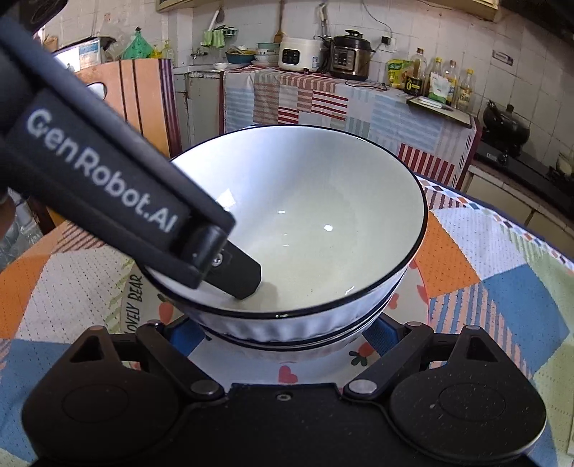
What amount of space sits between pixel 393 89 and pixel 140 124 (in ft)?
3.78

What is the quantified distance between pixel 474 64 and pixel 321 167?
146.3 centimetres

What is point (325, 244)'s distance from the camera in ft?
0.44

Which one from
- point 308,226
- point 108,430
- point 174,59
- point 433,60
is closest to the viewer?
point 108,430

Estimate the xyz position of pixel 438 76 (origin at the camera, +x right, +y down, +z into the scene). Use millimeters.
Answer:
(767, -848, 938)

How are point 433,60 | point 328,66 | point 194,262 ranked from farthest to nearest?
1. point 328,66
2. point 433,60
3. point 194,262

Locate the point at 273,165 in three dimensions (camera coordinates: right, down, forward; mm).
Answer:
(-5, -45, 139)

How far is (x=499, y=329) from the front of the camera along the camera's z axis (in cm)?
18.4

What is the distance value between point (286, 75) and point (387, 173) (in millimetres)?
1298

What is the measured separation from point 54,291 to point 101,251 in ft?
0.24

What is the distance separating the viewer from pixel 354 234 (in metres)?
0.13

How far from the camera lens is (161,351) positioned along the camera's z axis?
0.07 meters

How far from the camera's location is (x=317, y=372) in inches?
5.66

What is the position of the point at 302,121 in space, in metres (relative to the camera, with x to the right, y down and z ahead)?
(0.099, -0.621, 1.200)

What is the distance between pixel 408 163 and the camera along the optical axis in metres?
1.01

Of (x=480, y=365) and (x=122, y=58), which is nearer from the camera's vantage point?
(x=480, y=365)

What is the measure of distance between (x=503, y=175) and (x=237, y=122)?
1404 millimetres

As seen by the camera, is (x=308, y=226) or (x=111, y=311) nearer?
(x=308, y=226)

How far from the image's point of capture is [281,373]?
0.14 meters

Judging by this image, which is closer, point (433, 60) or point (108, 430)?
point (108, 430)

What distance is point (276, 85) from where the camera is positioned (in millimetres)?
1154

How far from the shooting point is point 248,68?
51.53 inches

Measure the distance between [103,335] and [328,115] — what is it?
4.088ft
